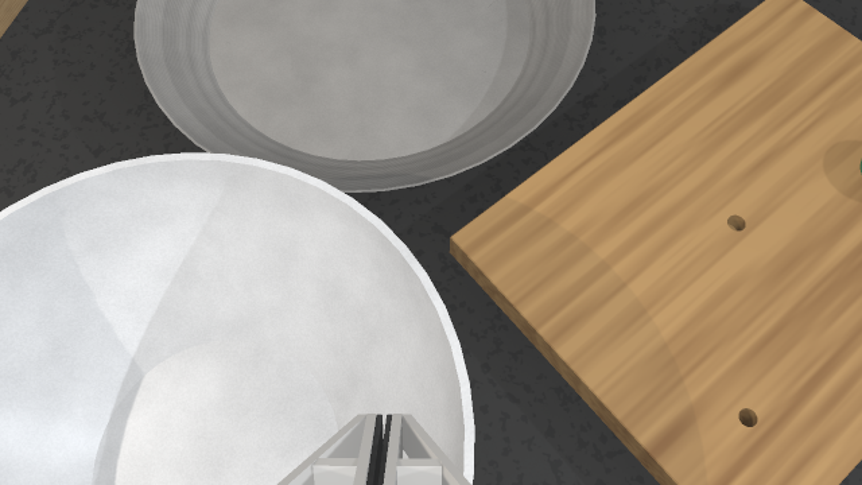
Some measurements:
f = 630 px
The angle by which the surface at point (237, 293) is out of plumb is 42°.
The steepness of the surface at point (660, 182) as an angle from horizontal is 0°.
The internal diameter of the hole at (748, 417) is 0.007 metres.
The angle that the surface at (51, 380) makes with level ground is 50°.
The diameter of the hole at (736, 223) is 0.008 metres.
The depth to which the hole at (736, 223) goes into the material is 0.008 metres.
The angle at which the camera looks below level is 65°.
